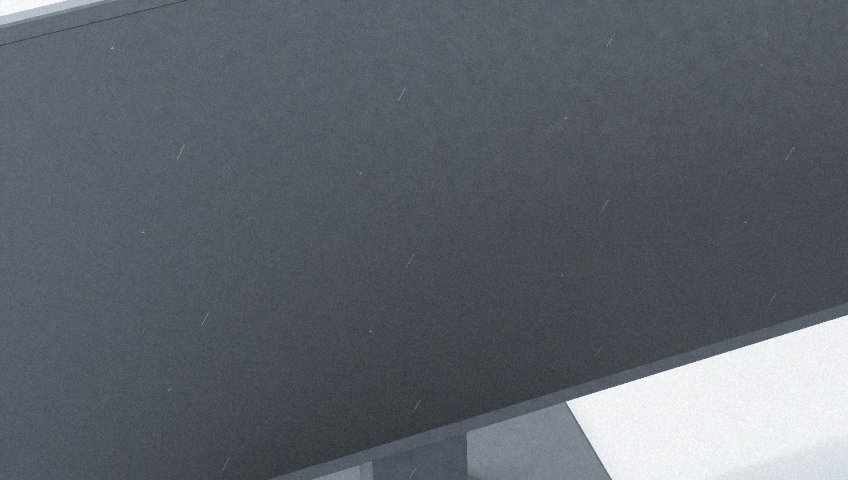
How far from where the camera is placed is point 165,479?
1038 millimetres

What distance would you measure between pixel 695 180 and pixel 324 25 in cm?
24.4

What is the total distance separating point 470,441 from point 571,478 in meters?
0.06

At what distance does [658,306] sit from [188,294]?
270mm

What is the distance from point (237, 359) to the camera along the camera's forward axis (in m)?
1.00

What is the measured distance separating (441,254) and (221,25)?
19.4 cm

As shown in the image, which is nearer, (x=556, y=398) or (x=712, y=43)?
(x=712, y=43)

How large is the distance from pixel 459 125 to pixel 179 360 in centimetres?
17.8

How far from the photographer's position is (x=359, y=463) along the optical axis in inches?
42.75

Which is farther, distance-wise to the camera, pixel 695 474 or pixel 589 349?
pixel 695 474

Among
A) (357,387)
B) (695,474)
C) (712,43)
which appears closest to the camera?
(712,43)

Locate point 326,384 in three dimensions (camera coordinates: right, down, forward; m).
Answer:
(-0.049, 0.073, 1.036)

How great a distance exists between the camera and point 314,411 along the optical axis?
41.18 inches

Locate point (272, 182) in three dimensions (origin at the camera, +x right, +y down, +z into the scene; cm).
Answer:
(-6.9, -2.6, 93.6)

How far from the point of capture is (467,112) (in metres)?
0.95

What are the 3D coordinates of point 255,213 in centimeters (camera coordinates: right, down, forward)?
(-7.8, -1.2, 94.4)

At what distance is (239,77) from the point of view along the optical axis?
2.920 ft

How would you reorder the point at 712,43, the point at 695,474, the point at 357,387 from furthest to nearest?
the point at 695,474
the point at 357,387
the point at 712,43

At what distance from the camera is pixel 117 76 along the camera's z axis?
2.841ft

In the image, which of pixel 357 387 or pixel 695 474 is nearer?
pixel 357 387

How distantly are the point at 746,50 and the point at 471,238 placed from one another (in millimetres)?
162

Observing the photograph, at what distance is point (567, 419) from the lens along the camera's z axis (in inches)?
47.22

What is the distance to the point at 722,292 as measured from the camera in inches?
43.45
